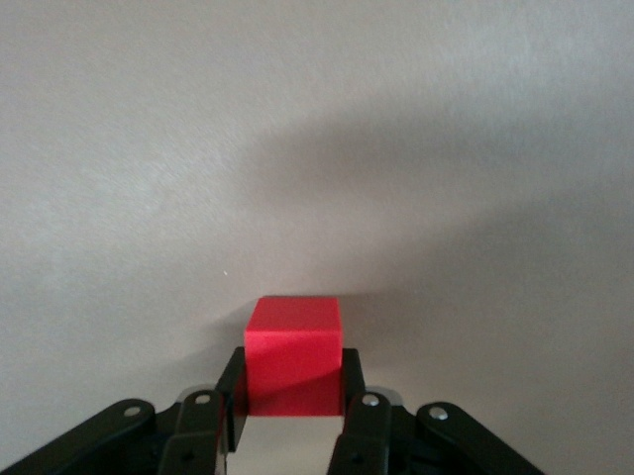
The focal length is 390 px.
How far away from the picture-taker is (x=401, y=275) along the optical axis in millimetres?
171

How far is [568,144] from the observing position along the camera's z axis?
0.162 metres

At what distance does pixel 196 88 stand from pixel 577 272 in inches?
7.22

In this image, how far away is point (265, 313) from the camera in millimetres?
155

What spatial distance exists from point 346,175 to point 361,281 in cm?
4.7

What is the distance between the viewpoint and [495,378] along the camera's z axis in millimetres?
179

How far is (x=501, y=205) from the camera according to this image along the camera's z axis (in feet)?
0.544

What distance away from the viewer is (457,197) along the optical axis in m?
0.165

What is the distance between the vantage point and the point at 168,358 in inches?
6.95

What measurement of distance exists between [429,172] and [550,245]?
0.064 metres

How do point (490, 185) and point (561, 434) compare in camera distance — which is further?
point (561, 434)

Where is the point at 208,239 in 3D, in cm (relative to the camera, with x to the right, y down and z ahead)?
(-4.9, -0.1, 16.7)

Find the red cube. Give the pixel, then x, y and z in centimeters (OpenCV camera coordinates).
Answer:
(293, 351), at (-1.0, 4.0, 14.0)

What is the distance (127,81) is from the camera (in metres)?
0.156

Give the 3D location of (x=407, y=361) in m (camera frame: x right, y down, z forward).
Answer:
(0.041, 0.056, 0.178)

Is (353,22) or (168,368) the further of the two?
(168,368)

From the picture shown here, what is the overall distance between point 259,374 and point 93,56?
0.143 metres
